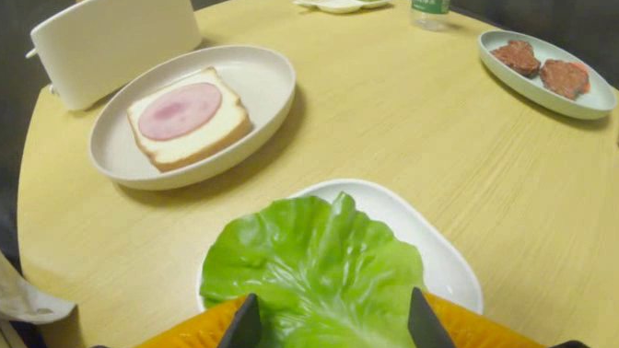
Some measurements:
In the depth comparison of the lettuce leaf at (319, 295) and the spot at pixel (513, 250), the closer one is the lettuce leaf at (319, 295).
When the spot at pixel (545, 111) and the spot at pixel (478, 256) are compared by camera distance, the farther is the spot at pixel (545, 111).
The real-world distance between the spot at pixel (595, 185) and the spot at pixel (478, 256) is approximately 0.158 m.
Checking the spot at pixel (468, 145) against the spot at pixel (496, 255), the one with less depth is the spot at pixel (496, 255).
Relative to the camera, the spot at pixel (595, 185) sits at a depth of 0.182 m.
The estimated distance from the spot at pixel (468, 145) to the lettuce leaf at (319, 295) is 0.189 m.
